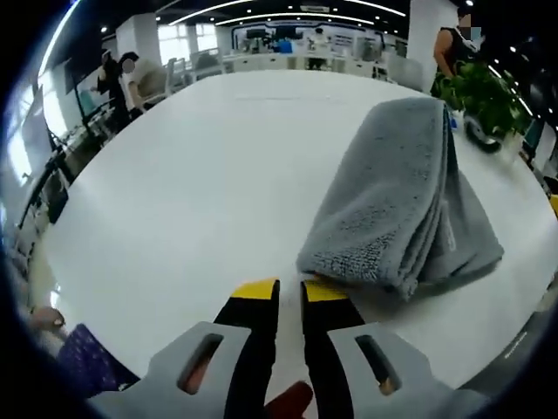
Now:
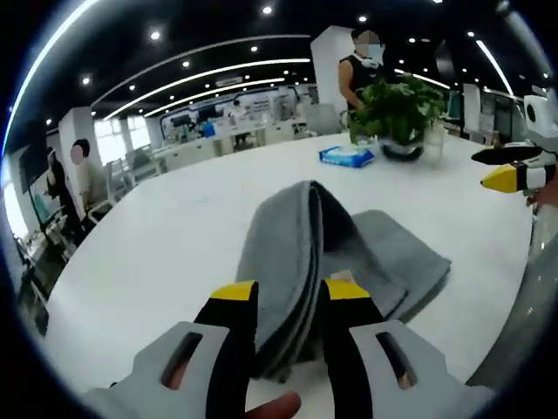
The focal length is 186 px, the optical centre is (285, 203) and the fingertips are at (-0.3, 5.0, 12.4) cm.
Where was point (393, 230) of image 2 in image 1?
[473, 196]
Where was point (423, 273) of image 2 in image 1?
[486, 245]
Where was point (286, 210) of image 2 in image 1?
[416, 119]
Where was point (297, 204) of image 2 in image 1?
[431, 119]
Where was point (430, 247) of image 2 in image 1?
[492, 227]
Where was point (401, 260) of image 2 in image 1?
[477, 223]
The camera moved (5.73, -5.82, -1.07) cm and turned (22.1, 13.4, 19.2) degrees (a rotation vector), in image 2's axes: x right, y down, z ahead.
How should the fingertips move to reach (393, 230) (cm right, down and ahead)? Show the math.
Same point in image 1: (473, 196)
Lens distortion: too large to triangulate
Depth by eye ≈ 23.7 cm
Right of the camera ≈ 15.9 cm
Down from the camera ≈ 4.0 cm
From the fingertips = (right, down, depth) - fingertips = (15.9, 4.0, 23.7) - (-0.3, 5.0, 12.4) = (16.2, -1.0, 11.3) cm
Is that point where the fingertips would close? no
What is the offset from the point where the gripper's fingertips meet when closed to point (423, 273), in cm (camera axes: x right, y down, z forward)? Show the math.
Same point in image 1: (486, 245)
Lens distortion: too large to triangulate
Depth by eye ≈ 16.3 cm
Right of the camera ≈ 16.3 cm
Down from the camera ≈ 8.3 cm
From the fingertips = (right, down, depth) - fingertips = (16.3, 8.3, 16.3) - (-0.3, 5.0, 12.4) = (16.6, 3.3, 3.9) cm
Is that point where the fingertips would close? no
